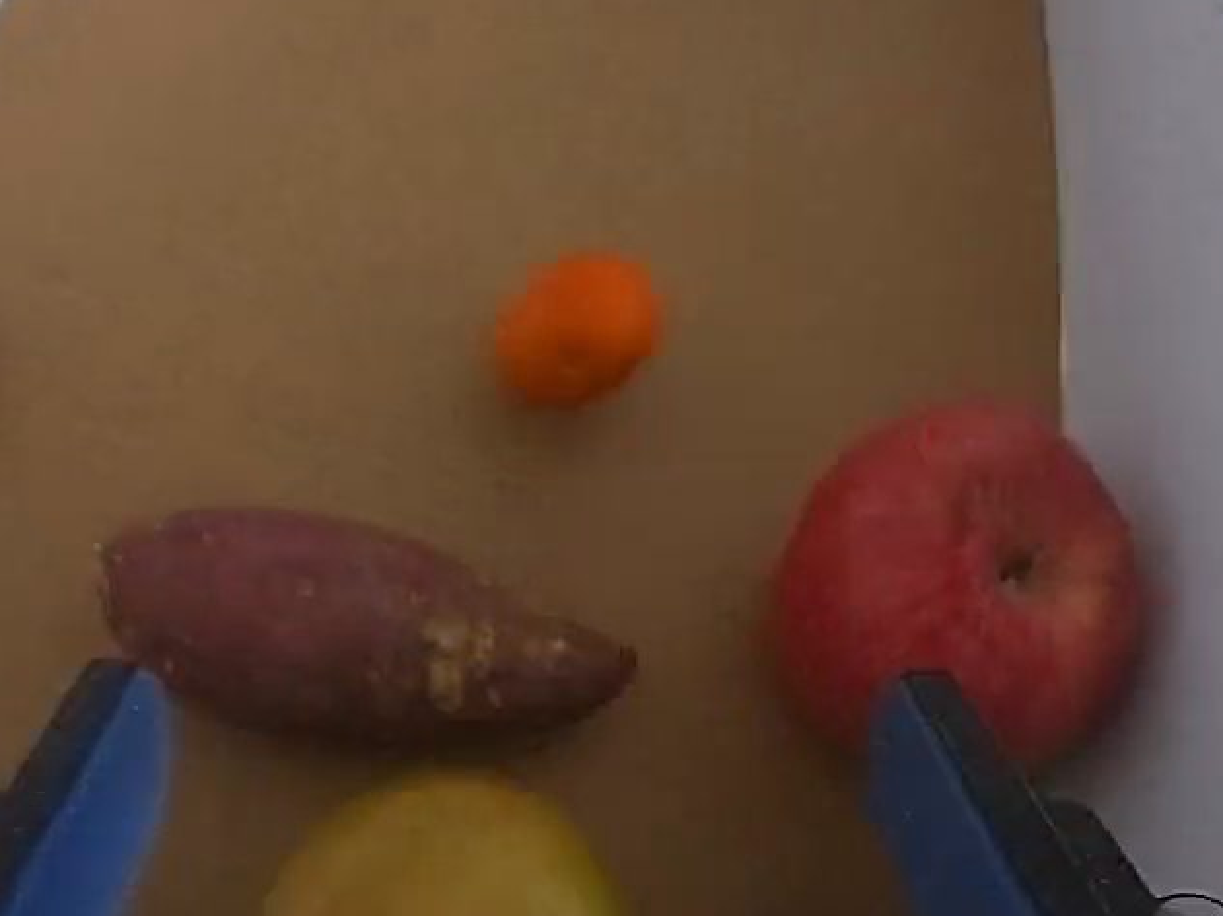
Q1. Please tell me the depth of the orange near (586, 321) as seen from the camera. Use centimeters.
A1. It's roughly 23.7 cm from the lens.

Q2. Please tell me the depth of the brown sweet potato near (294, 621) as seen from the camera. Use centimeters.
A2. It's roughly 19.5 cm from the lens.

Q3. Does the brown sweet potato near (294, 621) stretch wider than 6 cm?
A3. Nope.

